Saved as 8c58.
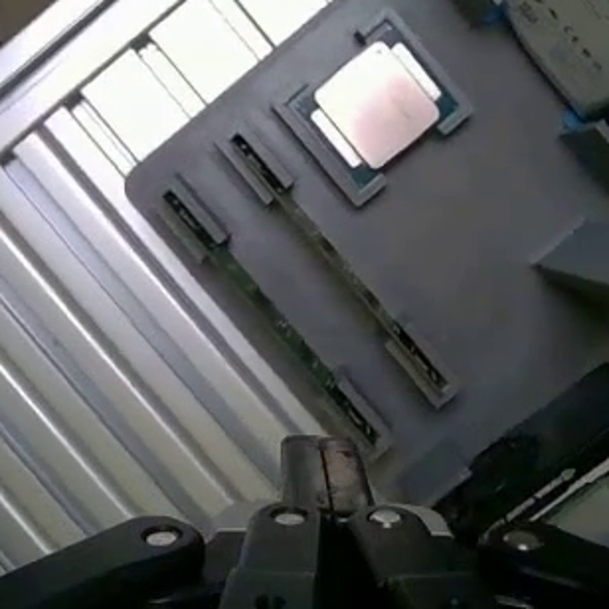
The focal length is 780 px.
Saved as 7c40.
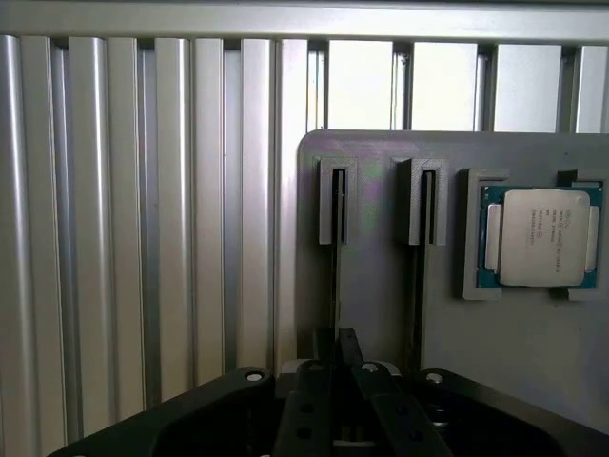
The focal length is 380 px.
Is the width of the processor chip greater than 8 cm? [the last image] no
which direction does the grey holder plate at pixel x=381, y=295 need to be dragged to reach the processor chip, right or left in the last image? right
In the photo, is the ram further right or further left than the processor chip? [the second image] left
